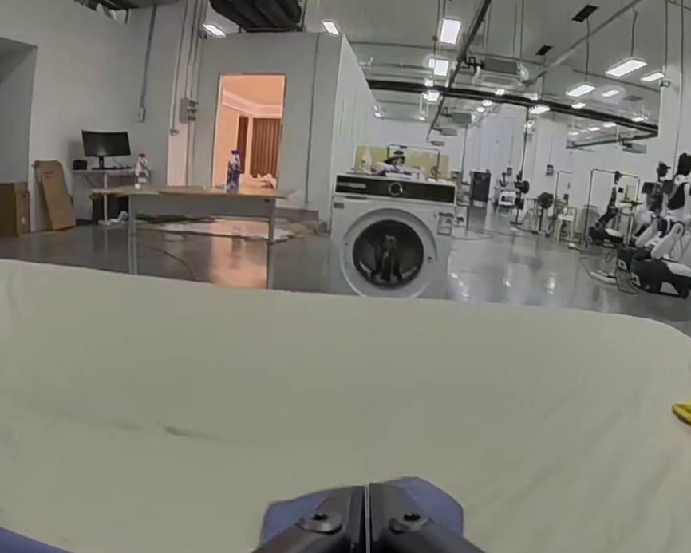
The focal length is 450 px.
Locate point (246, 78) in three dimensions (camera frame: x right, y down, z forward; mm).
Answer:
(-1675, -3302, 7050)

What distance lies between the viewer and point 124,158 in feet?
20.263

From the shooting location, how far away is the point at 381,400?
0.565 m

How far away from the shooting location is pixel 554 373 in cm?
67.3

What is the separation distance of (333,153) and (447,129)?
217.9 cm

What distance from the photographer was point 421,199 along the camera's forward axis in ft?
6.980

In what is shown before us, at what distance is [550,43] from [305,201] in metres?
5.792

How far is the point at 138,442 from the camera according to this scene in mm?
429

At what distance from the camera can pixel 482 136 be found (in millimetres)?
7574

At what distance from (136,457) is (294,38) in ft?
24.338

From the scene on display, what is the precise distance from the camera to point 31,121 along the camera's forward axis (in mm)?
4582

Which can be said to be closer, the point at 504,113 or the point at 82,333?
the point at 82,333

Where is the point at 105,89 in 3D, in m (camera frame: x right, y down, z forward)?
(-3.563, -2.758, 5.788)

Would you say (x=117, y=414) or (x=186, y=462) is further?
(x=117, y=414)

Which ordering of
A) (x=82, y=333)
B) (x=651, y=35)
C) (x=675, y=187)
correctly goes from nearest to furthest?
(x=82, y=333) → (x=675, y=187) → (x=651, y=35)

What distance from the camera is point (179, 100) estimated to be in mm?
6531

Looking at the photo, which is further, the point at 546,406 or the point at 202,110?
the point at 202,110

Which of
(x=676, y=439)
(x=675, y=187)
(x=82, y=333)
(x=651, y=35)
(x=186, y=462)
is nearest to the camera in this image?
(x=186, y=462)

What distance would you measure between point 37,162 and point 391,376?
596.0 cm

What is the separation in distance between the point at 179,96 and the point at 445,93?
4.489 meters

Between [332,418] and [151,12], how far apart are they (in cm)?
763.4

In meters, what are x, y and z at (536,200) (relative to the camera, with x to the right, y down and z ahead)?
(3.251, -1.323, 7.238)

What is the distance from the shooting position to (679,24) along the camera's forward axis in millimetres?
5087
